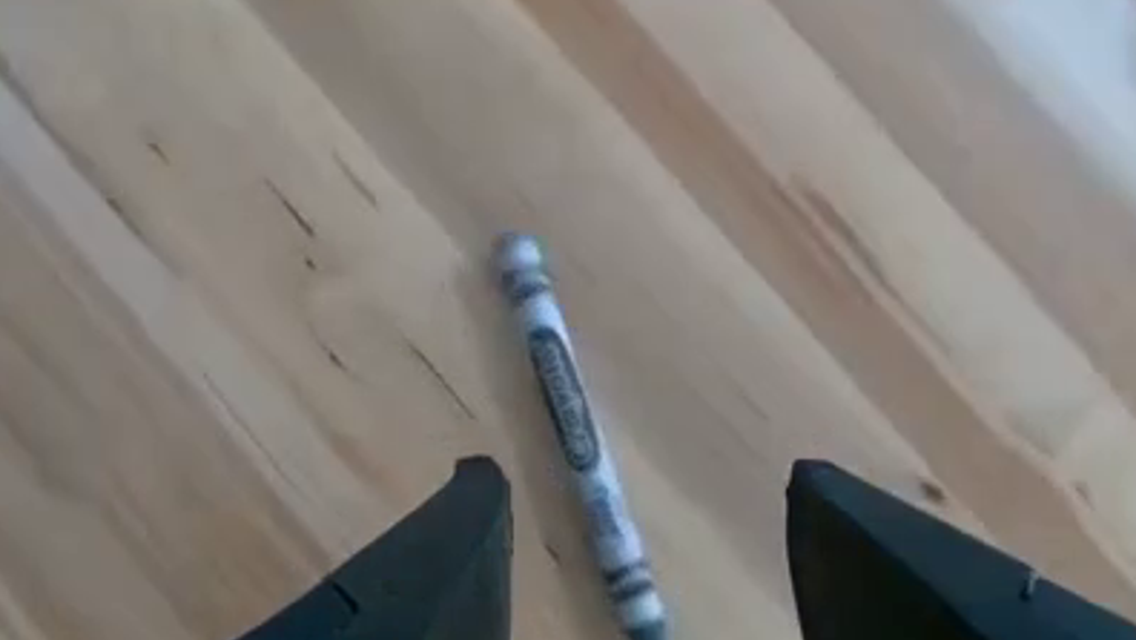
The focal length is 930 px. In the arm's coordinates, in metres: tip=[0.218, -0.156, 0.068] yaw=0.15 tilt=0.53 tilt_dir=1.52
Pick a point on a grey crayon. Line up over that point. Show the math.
Grey crayon: pixel (580, 446)
Spot straight below the gripper: (589, 496)
Gap right in the image ≈ -0.002 m
Gap up in the image ≈ 0.009 m
Image right, in the arm's axes = (cos(yaw), sin(yaw)) = (cos(0.15), sin(0.15)) = (0.989, 0.149)
Image up, in the arm's axes = (-sin(yaw), cos(yaw)) = (-0.149, 0.989)
Move = gap right × image right + gap up × image up = -0.002 × (0.989, 0.149) + 0.009 × (-0.149, 0.989) = (-0.003, 0.009) m
Goal = tip + move = (0.218, -0.156) + (-0.003, 0.009) = (0.215, -0.147) m
Distance to move = √((-0.003)² + 0.009²) = 0.009 m
Lined up before the move (within 0.02 m)? 0.009 < 0.02, so yes
